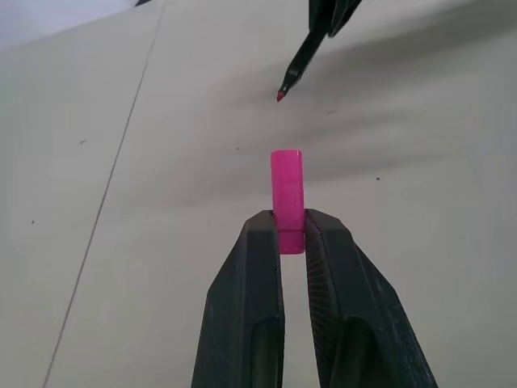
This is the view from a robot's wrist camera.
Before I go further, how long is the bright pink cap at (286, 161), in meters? Probably 0.032m.
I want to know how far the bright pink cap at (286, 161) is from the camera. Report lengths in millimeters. Maybe 98mm.
